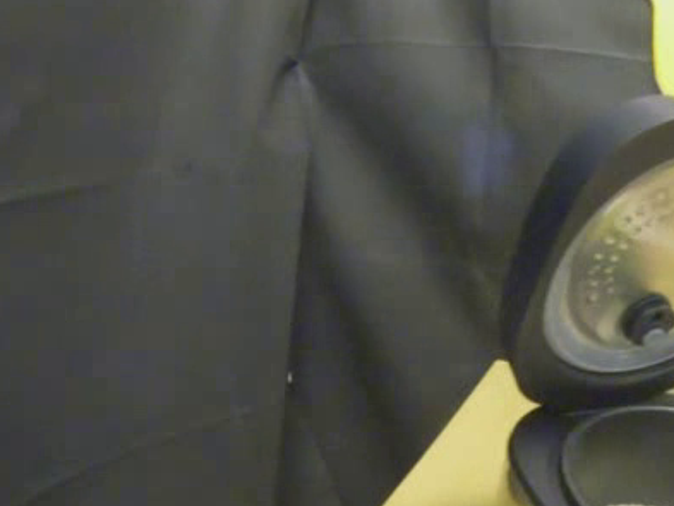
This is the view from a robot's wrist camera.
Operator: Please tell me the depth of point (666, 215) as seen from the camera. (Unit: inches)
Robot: The camera is 12.1 inches from point (666, 215).
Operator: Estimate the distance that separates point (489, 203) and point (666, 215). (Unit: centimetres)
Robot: Looks like 50.6 centimetres.
